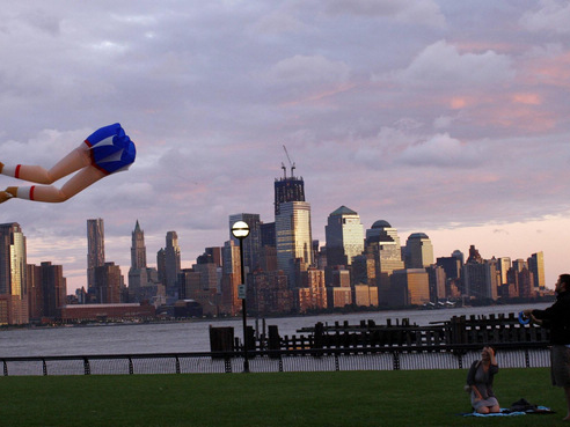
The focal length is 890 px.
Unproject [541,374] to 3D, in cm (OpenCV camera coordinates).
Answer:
(657, 413, 2274)

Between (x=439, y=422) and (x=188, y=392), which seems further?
(x=188, y=392)

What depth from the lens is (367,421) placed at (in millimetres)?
14749

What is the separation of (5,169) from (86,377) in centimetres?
1857

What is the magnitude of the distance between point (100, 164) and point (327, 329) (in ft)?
205

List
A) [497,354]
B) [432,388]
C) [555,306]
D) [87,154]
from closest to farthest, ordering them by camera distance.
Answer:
[87,154] < [555,306] < [432,388] < [497,354]

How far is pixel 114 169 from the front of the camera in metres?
11.8

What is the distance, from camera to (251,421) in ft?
50.0

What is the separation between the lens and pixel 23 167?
37.8 ft

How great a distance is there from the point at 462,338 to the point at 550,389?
34.1 meters

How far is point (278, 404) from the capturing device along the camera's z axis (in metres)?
17.9

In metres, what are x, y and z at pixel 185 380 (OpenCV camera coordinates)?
(-2.87, 4.83, 25.78)

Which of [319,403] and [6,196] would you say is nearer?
[6,196]

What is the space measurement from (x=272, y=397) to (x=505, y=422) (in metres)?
6.68

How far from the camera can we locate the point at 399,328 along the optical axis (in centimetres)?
6595

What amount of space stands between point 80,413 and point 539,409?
8.71m

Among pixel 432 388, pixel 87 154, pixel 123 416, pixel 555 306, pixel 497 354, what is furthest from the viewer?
pixel 497 354

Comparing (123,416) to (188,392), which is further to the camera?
(188,392)

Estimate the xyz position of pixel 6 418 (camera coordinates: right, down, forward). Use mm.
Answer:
(-5337, 3928, 17066)

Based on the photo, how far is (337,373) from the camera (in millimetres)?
25990

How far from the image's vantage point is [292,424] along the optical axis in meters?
14.7

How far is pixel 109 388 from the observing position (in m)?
23.8

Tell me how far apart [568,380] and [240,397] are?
8.21 metres
